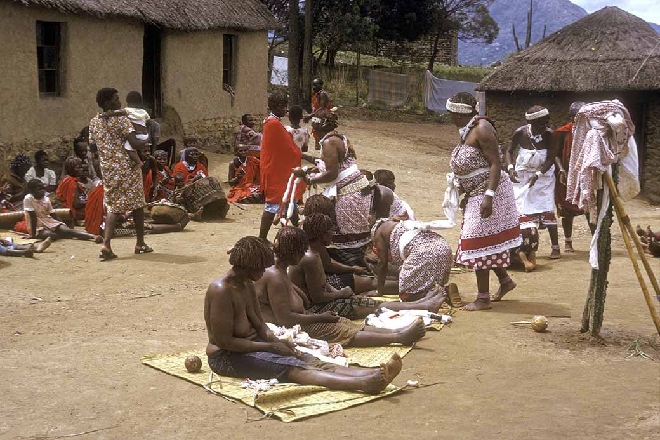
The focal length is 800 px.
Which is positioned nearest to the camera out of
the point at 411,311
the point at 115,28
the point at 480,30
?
the point at 411,311

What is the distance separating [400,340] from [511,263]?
11.1 ft

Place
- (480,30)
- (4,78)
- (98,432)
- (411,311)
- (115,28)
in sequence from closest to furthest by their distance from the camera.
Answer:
(98,432) → (411,311) → (4,78) → (115,28) → (480,30)

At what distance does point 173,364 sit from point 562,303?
3538 millimetres

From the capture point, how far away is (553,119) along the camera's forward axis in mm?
16062

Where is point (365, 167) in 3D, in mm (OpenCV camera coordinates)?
(757, -1099, 16797)

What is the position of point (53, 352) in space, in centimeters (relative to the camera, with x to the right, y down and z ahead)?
(-187, 89, 538)

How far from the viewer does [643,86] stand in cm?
1462

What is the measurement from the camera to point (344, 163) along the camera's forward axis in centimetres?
707

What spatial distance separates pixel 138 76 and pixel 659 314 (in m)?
10.0

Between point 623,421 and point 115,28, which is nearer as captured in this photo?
point 623,421

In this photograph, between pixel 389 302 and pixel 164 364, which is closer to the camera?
pixel 164 364

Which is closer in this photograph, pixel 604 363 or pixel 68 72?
pixel 604 363

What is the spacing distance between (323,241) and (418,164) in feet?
41.3

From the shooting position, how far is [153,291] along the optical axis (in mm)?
7410

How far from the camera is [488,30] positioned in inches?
1305

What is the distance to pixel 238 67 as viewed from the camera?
16.5m

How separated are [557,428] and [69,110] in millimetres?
10202

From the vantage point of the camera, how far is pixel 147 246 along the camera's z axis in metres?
9.24

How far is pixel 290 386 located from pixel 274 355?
226 millimetres

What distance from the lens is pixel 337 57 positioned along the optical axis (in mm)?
32031

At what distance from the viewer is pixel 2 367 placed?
5.03 m

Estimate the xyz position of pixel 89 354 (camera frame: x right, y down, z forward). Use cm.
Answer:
(-160, 90, 531)
